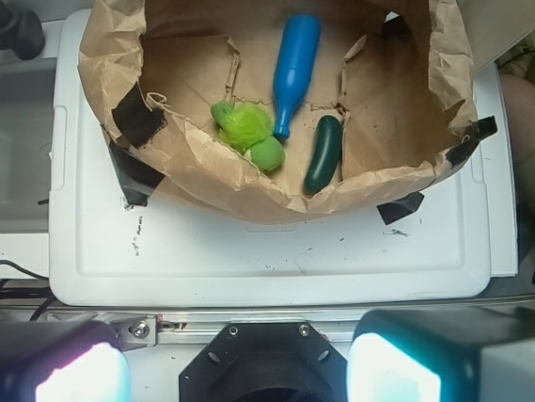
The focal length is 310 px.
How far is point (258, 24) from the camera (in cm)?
28.1
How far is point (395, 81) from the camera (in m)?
0.272
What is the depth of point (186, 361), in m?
0.273
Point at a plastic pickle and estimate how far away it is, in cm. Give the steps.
Pixel: (324, 153)
Endpoints: (313, 153), (340, 160)
Apparent span = √((340 - 313)² + (160 - 153)²) = 28 px
Physical span ≈ 2.5 cm
Distance = focal length × physical span / apparent span = 310 × 2.5 / 28 = 27.7 cm
